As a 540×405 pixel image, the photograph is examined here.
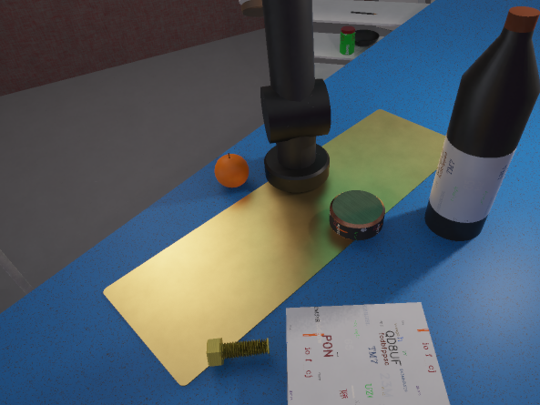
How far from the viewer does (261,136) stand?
2.800 ft

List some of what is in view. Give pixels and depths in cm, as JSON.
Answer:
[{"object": "box", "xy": [367, 399], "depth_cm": 40.5}, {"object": "can", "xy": [356, 215], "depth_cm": 61.4}, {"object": "bottle", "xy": [484, 129], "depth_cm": 48.2}, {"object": "bolt", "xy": [233, 349], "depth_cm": 48.1}]

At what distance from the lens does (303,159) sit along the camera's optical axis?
0.696 metres

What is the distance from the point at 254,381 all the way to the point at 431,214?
14.06 inches

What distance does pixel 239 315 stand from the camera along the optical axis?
54.3cm

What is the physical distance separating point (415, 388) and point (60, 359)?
429mm

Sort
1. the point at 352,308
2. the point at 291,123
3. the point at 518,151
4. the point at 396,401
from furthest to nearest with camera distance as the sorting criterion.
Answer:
the point at 518,151, the point at 291,123, the point at 352,308, the point at 396,401

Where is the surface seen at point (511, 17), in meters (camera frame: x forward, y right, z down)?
(0.431, 0.253, -0.193)

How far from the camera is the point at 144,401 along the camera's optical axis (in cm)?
47.1

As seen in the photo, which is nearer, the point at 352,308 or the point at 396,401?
the point at 396,401

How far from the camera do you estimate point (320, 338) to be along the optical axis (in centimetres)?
46.0

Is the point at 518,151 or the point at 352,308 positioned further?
the point at 518,151

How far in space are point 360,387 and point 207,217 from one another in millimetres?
377

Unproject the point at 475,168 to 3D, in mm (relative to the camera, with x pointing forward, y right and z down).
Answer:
(518, 264, -43)

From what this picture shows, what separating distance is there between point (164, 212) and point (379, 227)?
0.357 m

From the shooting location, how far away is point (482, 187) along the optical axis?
0.535 meters

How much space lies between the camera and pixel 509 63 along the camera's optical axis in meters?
0.443

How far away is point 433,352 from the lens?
43.5 cm
